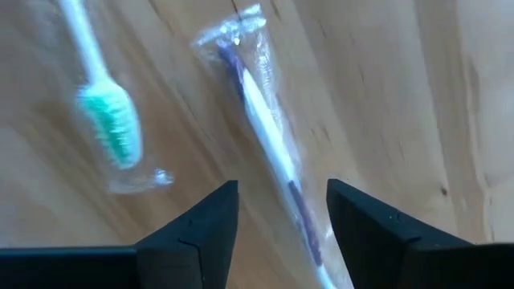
The lateral offset of the green-bristled wrapped toothbrush seen at (108, 120) from the gripper fingertips is 2.6 in to the left.
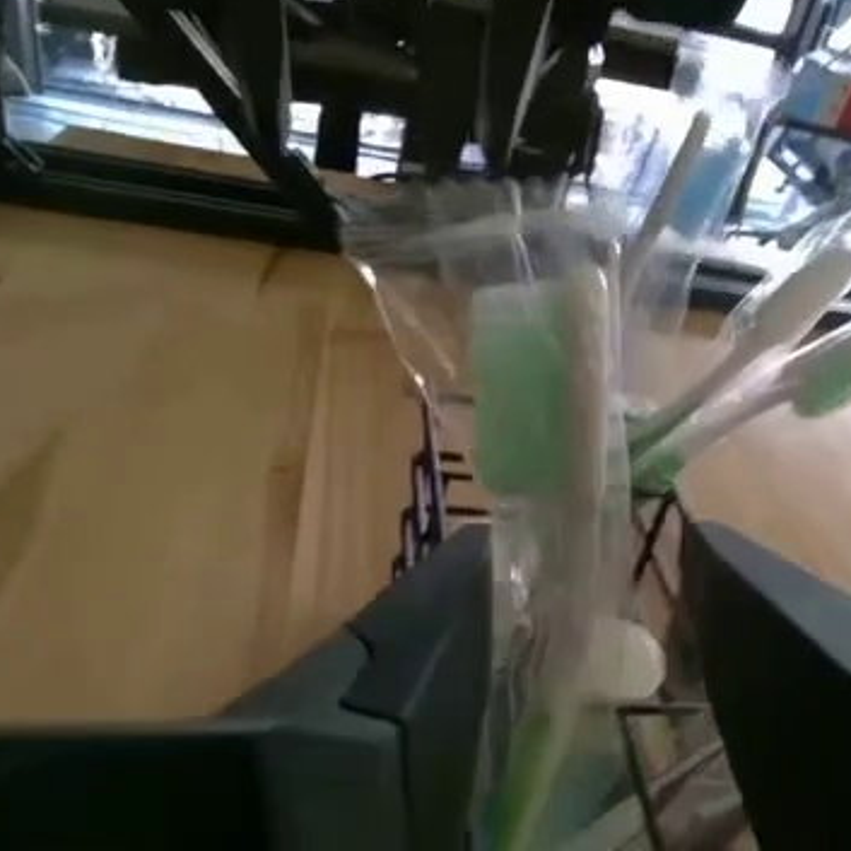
The lateral offset of the wrapped green toothbrush seen at (536, 442) from the gripper fingertips is 0.4 in to the left.
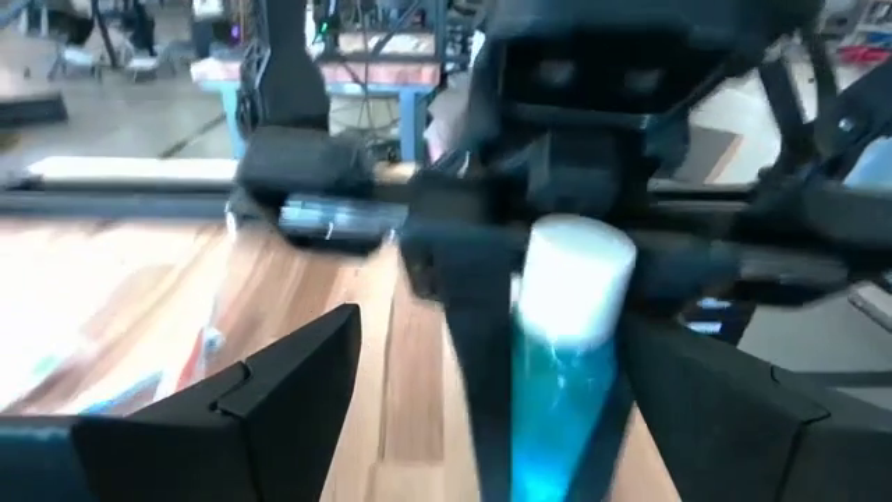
The lateral offset of the white cap from the gripper fingertips is 0.7 in to the right.
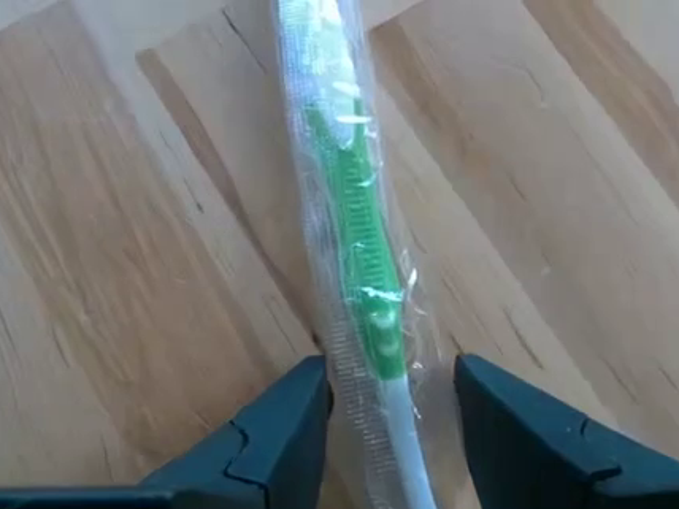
The lateral offset of the wrapped green toothbrush seen at (354, 238) from the gripper fingertips is 0.4 in to the left.
